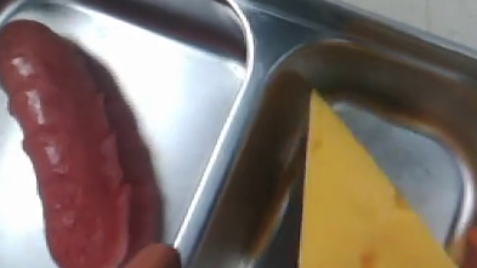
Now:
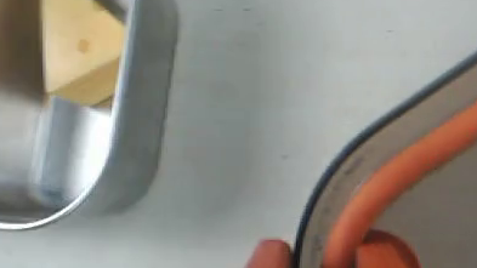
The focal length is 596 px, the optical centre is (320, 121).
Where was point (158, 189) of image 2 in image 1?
out of view
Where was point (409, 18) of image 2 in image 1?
out of view
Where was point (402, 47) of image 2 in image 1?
out of view
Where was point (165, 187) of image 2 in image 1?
out of view
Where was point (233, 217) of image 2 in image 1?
out of view
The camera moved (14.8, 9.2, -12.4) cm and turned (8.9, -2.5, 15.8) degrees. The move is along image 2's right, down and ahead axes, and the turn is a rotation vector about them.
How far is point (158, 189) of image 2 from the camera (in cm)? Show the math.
Match in image 1: out of view, so can't triangulate
Depth ~ 30.1 cm
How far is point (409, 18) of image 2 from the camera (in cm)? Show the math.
Match in image 1: out of view, so can't triangulate
Depth ~ 29.4 cm
